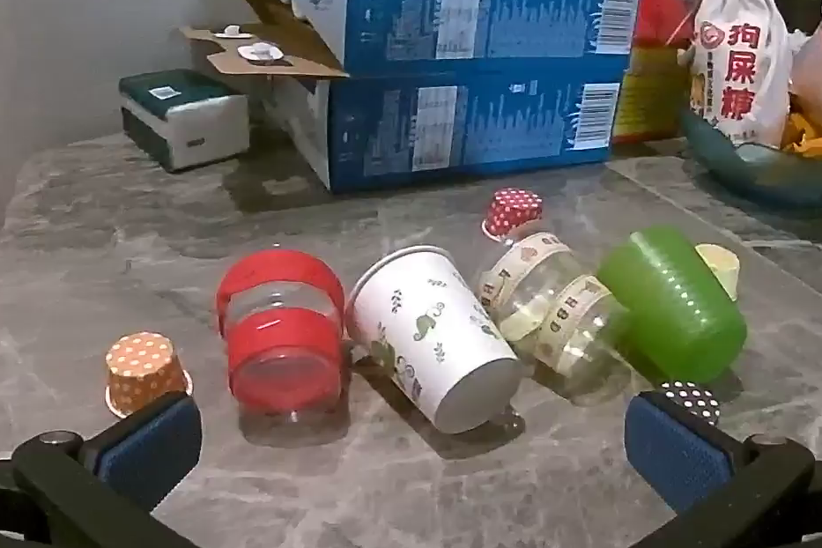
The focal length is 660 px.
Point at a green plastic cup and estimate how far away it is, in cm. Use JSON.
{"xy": [671, 303], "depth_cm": 35.2}
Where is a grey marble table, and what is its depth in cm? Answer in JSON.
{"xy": [322, 503], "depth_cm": 28.4}
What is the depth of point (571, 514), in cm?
28.5
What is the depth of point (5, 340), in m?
0.36
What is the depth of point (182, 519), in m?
0.27
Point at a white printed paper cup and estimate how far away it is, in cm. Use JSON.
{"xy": [433, 348], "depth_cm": 31.1}
